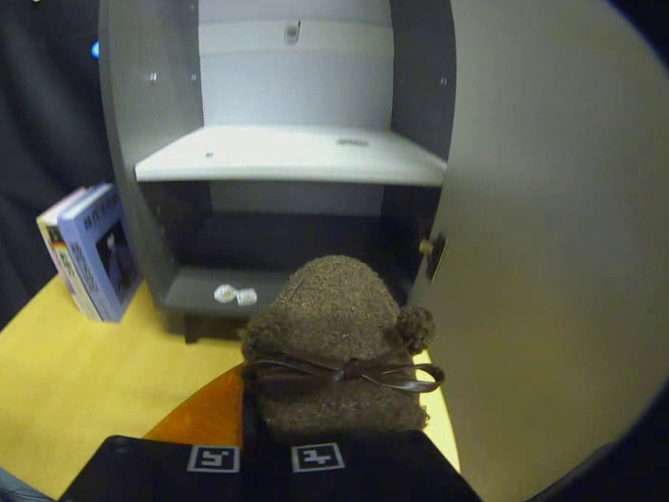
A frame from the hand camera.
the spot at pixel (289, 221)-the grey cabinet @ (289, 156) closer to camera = grey cabinet @ (289, 156)
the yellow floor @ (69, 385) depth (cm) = 29.3
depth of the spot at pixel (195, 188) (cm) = 45.2
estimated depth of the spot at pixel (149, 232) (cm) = 30.7
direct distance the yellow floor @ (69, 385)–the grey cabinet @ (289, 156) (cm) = 48.5
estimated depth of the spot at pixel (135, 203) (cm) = 26.9
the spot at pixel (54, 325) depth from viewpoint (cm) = 37.8
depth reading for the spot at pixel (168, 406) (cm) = 32.3
